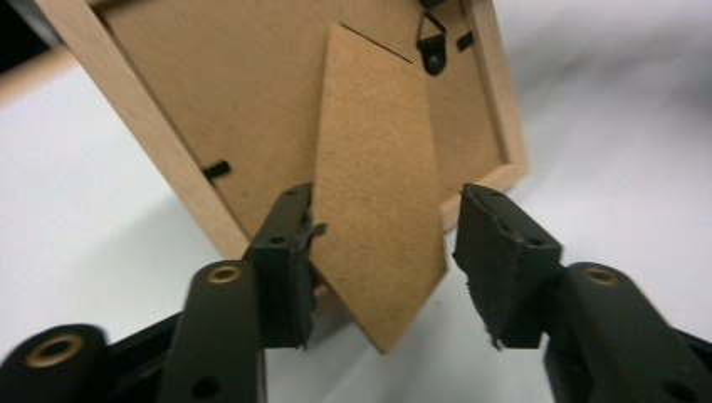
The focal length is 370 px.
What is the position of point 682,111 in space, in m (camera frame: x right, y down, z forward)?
(0.159, -0.044, 0.176)

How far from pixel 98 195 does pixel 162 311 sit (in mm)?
97

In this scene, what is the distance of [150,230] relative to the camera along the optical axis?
18.7 centimetres

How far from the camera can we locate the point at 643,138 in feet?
0.559

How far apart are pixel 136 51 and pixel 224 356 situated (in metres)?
0.100

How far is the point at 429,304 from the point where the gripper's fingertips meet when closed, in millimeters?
46

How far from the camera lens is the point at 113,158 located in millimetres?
227

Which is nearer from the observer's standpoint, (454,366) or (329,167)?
(329,167)

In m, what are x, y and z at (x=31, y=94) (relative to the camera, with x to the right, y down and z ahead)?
(-0.264, -0.087, 0.294)

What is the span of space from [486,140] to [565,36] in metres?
0.129

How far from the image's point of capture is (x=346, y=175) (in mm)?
85

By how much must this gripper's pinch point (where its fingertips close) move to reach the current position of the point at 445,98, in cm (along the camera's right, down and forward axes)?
(2.4, -4.6, 2.3)

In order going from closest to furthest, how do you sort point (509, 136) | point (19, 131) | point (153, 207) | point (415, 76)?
point (415, 76) < point (509, 136) < point (153, 207) < point (19, 131)

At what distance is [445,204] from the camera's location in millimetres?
139

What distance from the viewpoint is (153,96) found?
0.108 metres

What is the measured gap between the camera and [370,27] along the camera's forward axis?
0.120m

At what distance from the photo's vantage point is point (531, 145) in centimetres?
17.9

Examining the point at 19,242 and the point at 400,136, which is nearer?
the point at 400,136

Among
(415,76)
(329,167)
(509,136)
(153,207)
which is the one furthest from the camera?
(153,207)

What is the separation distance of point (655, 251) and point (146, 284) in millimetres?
215

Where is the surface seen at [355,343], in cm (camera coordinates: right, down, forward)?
(0.0, 5.3, 13.7)

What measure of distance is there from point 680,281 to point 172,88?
186 millimetres

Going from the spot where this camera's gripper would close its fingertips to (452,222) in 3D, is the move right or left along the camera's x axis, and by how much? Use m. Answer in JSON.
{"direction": "right", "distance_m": 0.027}

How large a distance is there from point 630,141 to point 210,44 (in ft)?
0.607

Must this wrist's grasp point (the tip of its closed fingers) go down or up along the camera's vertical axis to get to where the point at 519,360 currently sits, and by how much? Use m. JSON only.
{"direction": "down", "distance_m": 0.047}

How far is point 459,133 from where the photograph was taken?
0.144 metres

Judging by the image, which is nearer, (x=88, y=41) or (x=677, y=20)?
(x=88, y=41)
